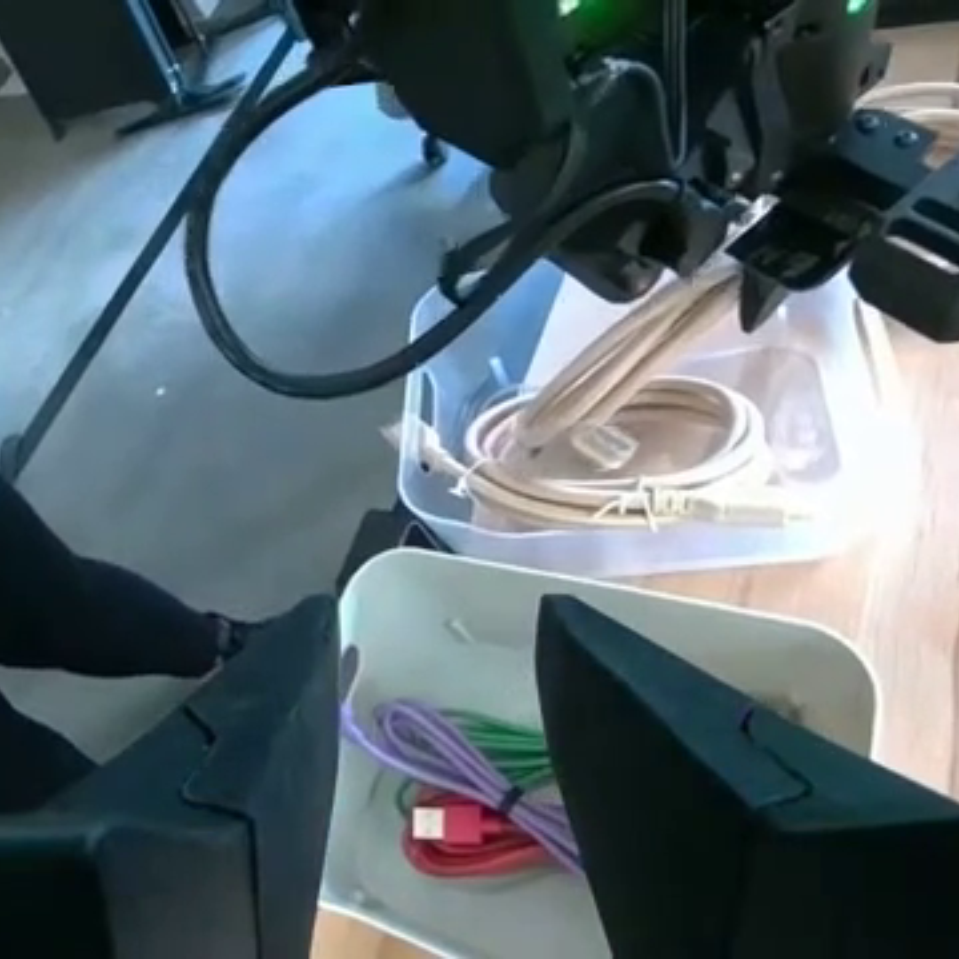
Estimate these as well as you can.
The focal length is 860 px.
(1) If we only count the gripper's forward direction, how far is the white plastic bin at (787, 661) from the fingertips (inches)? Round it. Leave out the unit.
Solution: 6
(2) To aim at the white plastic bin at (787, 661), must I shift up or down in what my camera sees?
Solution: down
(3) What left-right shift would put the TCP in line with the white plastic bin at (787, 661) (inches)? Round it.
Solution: right by 5
